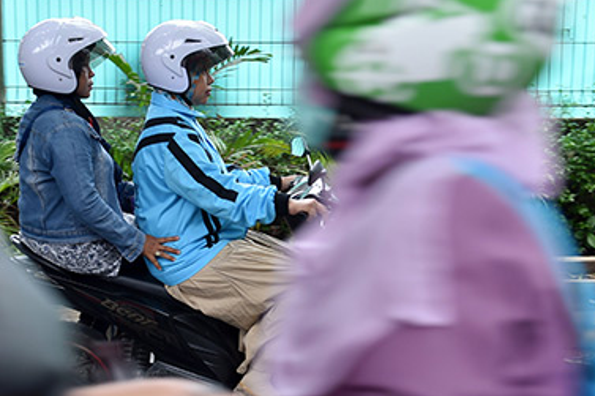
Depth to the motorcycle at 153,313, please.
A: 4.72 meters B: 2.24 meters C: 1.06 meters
A
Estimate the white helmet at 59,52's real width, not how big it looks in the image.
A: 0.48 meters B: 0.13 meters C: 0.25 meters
C
